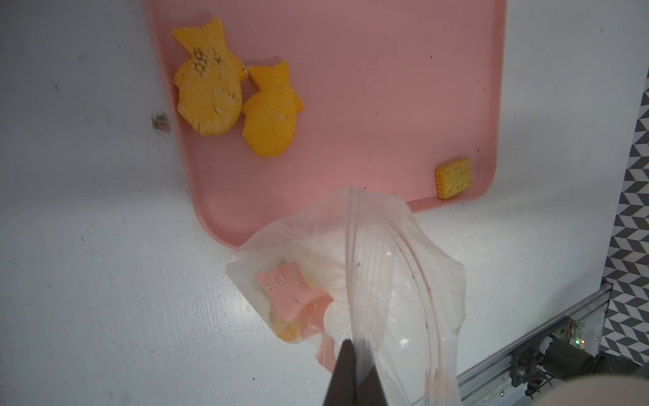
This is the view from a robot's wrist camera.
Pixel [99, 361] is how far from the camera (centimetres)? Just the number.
15.3
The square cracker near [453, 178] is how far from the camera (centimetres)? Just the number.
25.0
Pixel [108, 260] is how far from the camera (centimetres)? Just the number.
14.6
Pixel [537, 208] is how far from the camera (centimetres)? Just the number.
35.9
